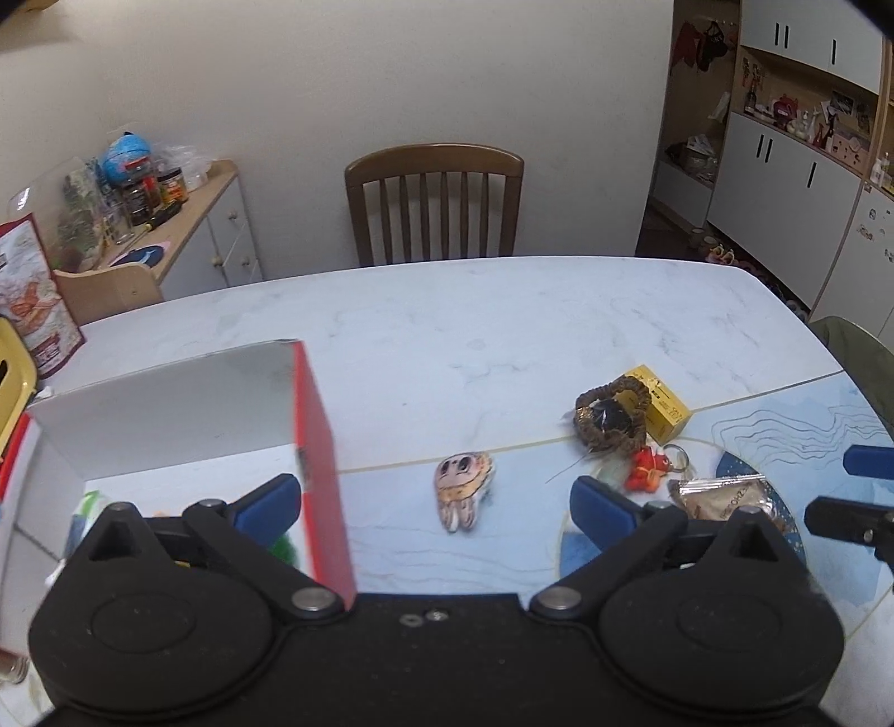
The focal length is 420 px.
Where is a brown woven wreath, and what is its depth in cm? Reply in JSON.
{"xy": [612, 423], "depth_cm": 31.8}
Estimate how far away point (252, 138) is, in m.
0.87
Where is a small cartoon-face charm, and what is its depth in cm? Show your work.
Location: (464, 490)
Edges: (461, 453), (470, 529)
Size in the image = √((470 − 461)² + (529 − 453)²) = 77 px
True size ≈ 5.4 cm
Distance = focal length × true size ÷ size in the image = 420 × 5.4 ÷ 77 = 29.5 cm
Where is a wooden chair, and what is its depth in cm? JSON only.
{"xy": [435, 160], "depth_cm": 92.5}
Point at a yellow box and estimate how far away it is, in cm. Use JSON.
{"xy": [662, 403], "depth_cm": 32.8}
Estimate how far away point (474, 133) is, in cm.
98.4
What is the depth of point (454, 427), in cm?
35.4
